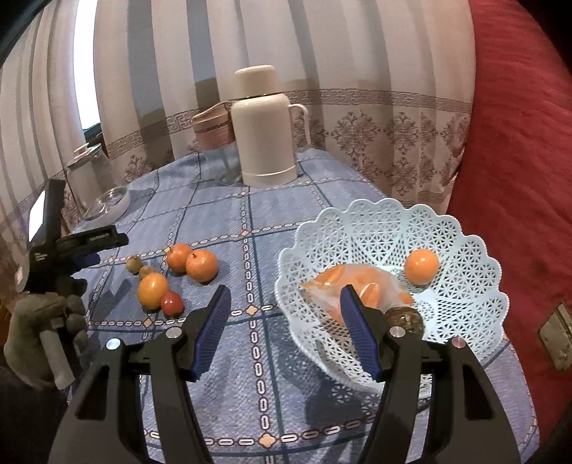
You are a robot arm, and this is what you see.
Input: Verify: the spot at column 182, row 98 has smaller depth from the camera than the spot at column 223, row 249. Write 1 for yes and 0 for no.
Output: 0
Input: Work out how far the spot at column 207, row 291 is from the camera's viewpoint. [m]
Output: 0.24 metres.
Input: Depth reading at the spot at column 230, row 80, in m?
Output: 0.47 metres.
